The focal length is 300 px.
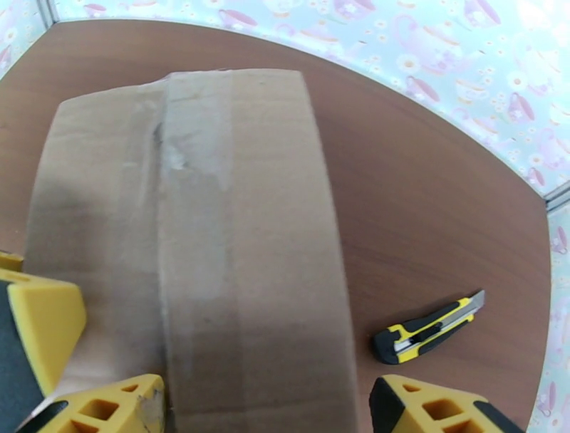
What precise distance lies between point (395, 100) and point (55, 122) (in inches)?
16.33

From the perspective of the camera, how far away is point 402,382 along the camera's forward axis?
7.9cm

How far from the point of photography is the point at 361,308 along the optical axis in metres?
0.273

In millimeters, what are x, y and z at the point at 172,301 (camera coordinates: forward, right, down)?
(92, -33, 20)

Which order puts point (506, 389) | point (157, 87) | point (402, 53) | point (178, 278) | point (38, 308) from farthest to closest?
point (402, 53) > point (506, 389) > point (157, 87) > point (178, 278) > point (38, 308)

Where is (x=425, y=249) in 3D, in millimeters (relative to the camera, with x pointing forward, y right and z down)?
(306, 169, 12)

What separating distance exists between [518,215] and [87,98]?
55.7 cm

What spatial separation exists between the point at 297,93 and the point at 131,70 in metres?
0.321

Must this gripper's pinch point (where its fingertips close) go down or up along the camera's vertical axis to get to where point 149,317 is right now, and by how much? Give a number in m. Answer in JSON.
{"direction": "up", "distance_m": 0.023}

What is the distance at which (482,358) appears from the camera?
0.279 meters

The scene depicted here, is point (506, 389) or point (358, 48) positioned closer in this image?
point (506, 389)

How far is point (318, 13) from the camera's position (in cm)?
33.6

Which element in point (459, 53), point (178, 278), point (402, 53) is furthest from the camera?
point (402, 53)

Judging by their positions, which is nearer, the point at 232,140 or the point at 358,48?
the point at 232,140

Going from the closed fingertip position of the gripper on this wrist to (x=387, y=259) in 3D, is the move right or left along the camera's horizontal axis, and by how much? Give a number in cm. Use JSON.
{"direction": "right", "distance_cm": 11.3}

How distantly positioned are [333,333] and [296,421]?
3.5cm

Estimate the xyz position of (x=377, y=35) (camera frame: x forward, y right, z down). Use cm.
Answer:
(34.0, 15.0, -29.8)

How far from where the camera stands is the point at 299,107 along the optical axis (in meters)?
0.126

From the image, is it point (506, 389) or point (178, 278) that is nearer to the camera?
point (178, 278)

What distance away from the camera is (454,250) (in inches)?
12.36

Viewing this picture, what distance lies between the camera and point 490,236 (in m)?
0.334

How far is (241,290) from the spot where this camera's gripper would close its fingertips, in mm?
35

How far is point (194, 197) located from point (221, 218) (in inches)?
0.50

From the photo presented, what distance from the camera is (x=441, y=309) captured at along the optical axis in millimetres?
283

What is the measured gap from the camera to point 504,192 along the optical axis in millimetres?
371

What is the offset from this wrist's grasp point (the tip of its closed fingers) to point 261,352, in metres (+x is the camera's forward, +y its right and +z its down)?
(0.004, -0.007, -0.012)
